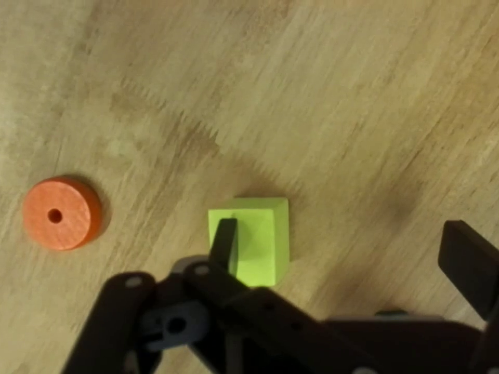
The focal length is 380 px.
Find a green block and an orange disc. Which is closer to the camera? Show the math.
Green block: pixel (260, 213), depth ≈ 15.8 cm
Orange disc: pixel (61, 211), depth ≈ 18.6 cm
Comparison: 15.8 < 18.6
Answer: green block
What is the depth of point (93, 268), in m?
0.201
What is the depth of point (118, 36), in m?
0.180
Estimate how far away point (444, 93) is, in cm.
17.1
